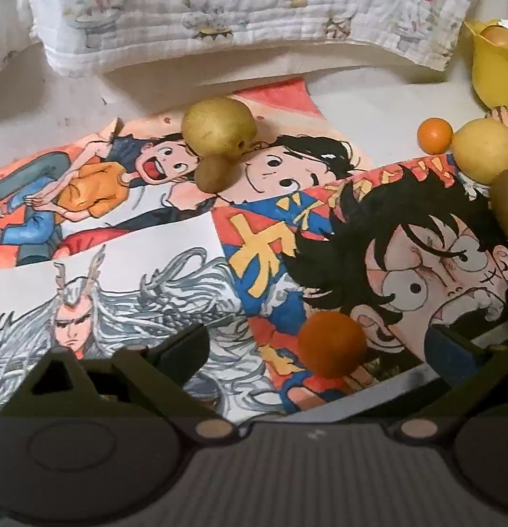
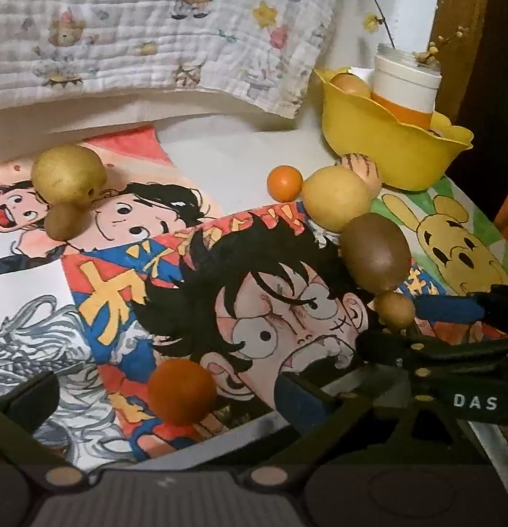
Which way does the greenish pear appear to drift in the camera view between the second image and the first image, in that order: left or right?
right
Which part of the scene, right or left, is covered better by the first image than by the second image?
left
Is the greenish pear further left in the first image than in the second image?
no
